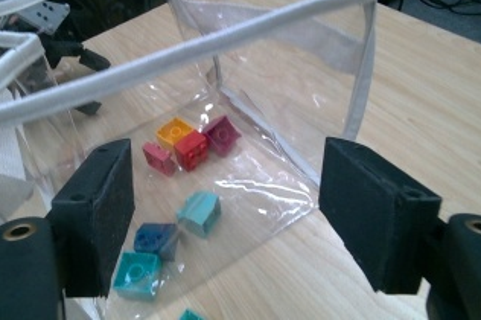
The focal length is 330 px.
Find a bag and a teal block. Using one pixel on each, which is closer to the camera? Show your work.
Bag: pixel (227, 98), depth ≈ 41.9 cm
Teal block: pixel (136, 285), depth ≈ 26.9 cm
Compare the depths: 26.9 < 41.9
Closer to the camera: teal block
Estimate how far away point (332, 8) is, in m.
0.171
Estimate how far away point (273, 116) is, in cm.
39.2
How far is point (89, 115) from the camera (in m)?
0.427
